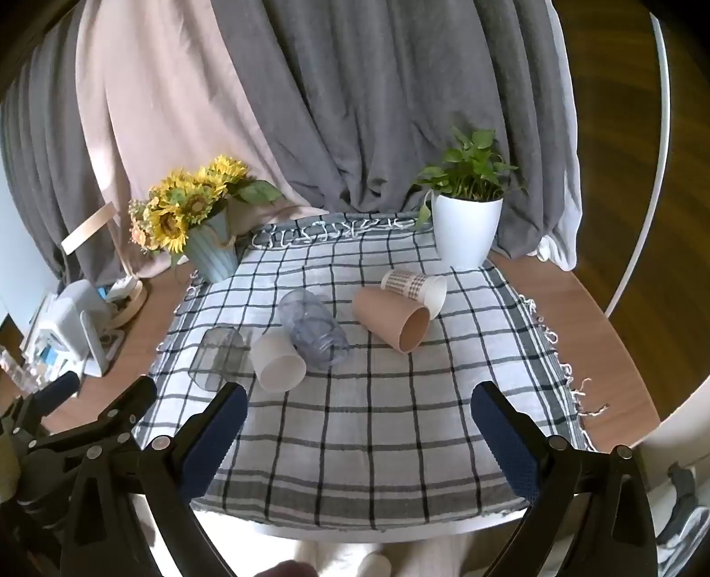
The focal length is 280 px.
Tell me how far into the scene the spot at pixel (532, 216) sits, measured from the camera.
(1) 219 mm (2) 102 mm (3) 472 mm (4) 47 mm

3

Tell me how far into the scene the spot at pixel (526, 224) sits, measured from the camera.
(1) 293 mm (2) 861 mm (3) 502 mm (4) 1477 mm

3

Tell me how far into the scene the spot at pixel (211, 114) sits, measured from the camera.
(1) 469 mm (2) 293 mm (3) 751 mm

1

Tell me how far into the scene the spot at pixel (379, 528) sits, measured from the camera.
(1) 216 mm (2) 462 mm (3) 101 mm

1

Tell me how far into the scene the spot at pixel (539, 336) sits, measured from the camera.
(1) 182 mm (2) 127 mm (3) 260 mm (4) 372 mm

4

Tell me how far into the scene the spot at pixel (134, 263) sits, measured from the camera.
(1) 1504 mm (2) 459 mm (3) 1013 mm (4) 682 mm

4

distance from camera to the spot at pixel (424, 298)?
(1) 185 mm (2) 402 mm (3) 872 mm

2

